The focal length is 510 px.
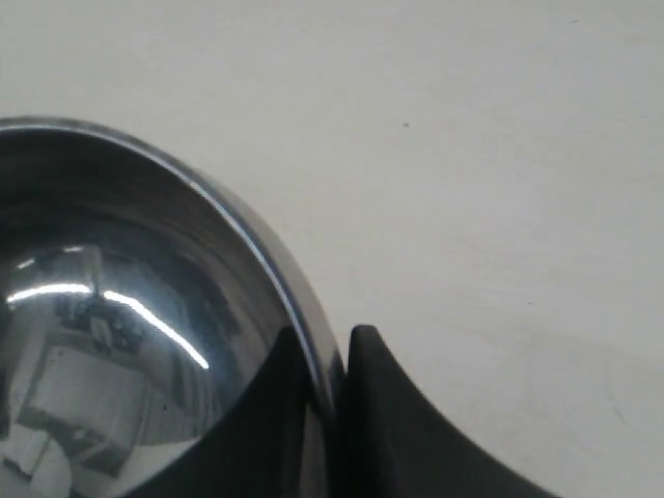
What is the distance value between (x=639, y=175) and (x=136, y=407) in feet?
0.77

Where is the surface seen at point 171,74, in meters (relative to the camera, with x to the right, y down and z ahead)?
(-0.097, -0.094, 0.314)

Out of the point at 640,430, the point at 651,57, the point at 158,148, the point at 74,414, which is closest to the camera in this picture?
the point at 74,414

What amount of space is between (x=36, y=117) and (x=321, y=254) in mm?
210

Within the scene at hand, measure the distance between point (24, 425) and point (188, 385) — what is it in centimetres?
4.8

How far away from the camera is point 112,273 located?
0.16 metres

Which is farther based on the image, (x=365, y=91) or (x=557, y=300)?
(x=365, y=91)

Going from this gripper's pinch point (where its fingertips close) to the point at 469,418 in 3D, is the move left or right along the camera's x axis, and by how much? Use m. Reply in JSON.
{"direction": "right", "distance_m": 0.063}

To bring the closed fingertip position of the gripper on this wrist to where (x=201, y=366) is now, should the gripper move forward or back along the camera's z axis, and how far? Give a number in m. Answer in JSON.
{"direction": "forward", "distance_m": 0.030}

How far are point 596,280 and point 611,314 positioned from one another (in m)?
0.02

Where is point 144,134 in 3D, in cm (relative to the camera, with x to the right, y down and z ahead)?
(-11.1, -5.6, 30.8)

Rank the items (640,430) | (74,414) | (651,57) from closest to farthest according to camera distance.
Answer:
(74,414)
(640,430)
(651,57)

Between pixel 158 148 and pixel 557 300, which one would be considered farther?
pixel 158 148

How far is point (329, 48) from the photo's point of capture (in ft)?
0.97

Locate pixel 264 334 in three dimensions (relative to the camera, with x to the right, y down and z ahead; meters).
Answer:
(-0.019, 0.031, 0.149)

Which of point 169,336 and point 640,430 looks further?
point 640,430

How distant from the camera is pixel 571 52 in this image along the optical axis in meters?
0.26

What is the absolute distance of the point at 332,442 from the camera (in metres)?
0.10

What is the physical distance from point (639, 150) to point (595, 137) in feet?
0.07

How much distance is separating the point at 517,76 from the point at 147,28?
0.741ft

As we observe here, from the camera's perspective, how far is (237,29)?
31.2 centimetres

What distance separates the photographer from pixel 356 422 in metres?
0.08

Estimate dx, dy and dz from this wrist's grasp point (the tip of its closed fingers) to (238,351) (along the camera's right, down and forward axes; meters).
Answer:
(-0.027, 0.004, 0.030)

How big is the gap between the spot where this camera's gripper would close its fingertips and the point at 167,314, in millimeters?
59

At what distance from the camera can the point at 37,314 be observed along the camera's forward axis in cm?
15.6

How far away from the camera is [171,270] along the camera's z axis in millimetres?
156

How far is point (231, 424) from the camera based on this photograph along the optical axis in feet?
0.26
